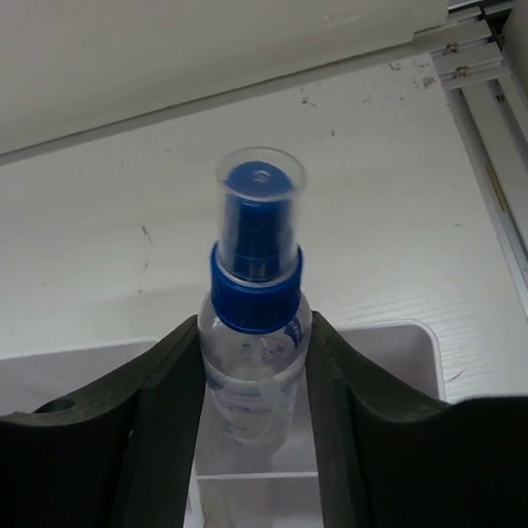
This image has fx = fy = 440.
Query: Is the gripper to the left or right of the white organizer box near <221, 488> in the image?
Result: Right
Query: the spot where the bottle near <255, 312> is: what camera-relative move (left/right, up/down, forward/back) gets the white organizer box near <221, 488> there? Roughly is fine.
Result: 2 cm right, 8 cm up, 7 cm back
